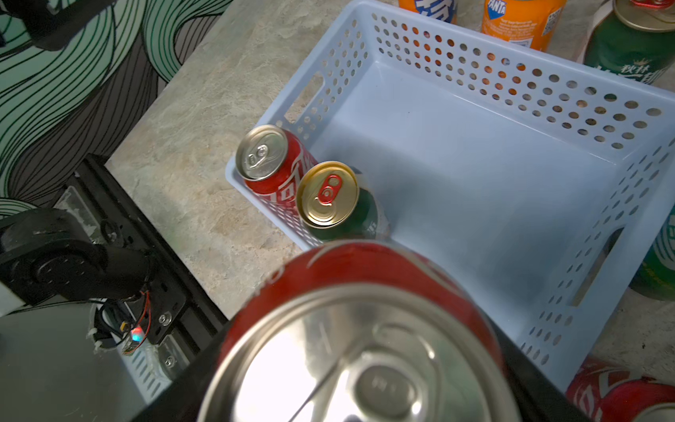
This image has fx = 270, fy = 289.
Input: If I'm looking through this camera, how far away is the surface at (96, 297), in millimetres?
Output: Somewhere near 352 millimetres.
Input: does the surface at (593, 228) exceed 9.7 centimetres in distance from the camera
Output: yep
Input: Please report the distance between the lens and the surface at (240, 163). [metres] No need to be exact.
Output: That's 0.26 metres.
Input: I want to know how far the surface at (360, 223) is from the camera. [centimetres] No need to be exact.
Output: The surface at (360, 223) sits about 22 centimetres away.
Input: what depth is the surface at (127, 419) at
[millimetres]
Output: That's 338 millimetres.
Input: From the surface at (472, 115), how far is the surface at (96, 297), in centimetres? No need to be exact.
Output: I get 51 centimetres.
